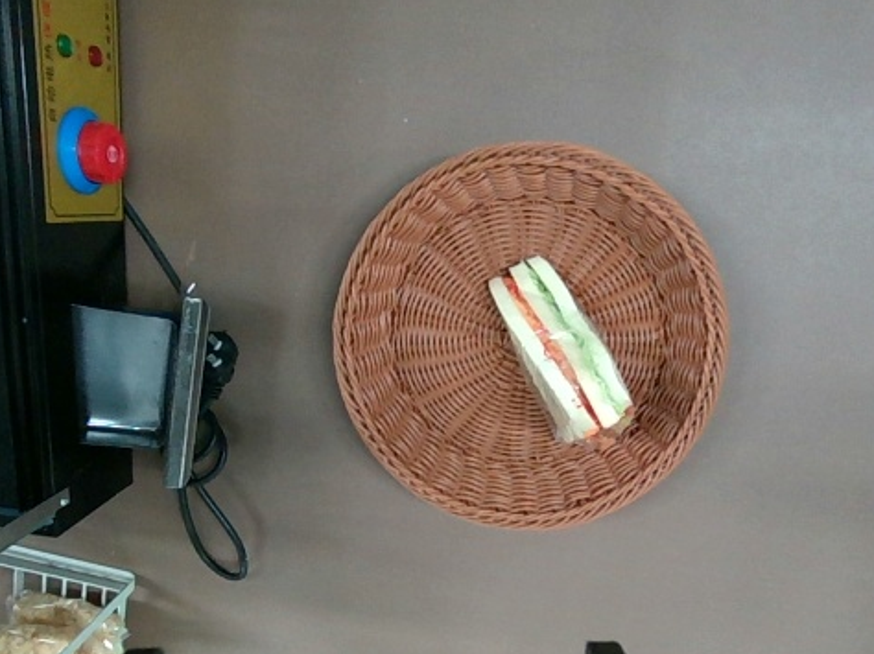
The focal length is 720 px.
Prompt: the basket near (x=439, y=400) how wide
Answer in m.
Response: roughly 0.291 m

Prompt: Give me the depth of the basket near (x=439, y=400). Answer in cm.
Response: 59.5 cm or so.

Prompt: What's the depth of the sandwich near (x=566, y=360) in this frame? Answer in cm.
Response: 49.3 cm.

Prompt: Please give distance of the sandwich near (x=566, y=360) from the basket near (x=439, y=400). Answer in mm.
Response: I get 140 mm.

